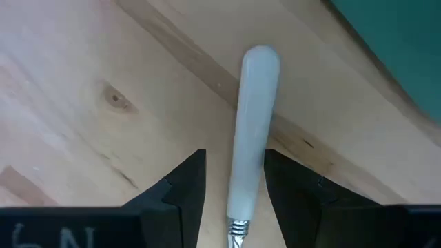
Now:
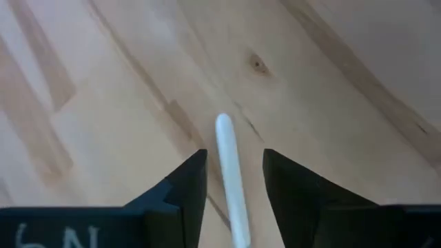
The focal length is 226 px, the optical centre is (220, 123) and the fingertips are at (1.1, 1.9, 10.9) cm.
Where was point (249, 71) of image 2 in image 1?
[106, 109]
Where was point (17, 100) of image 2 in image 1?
out of view
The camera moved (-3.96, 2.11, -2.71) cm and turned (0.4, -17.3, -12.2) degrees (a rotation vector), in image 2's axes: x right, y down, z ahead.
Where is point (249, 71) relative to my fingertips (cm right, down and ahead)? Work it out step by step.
Match in image 1: (106, 109)
Lens distortion: small
With the camera's turn undone = (106, 109) rotated by (-0.4, 17.3, 12.2) degrees = (187, 97)
Parallax in x = 187 - 249 = -62 px
Pixels from centre = 187 - 220 = -33 px
Depth = (focal length · move right - pixels from centre · move ahead) / parallax = (226 · (-3.96) - (-33) · (-2.71)) / (-62) = (-894.96 - 89.43) / (-62) = -984.39 / (-62) = 15.9 cm
Right of the camera = (x - centre x) · depth / focal length = (249 - 220) · 15.9 / 226 = 2.0 cm
Down from the camera = (y - centre y) · depth / focal length = (71 - 123) · 15.9 / 226 = -3.7 cm
From the fingertips = (right, down, depth) - fingertips = (2.0, -3.7, 15.9) - (1.1, 1.9, 10.9) = (0.9, -5.6, 5.0) cm
If I closed now, would that point be between the fingertips? no
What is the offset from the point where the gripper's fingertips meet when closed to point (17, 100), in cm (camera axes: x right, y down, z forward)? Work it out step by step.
Match in image 1: out of view, so can't triangulate
Estimated depth ≈ 22.5 cm
Right of the camera ≈ -20.5 cm
Down from the camera ≈ -2.3 cm
From the fingertips = (right, down, depth) - fingertips = (-20.5, -2.3, 22.5) - (1.1, 1.9, 10.9) = (-21.6, -4.2, 11.6) cm
If I closed now, would that point be between the fingertips? no
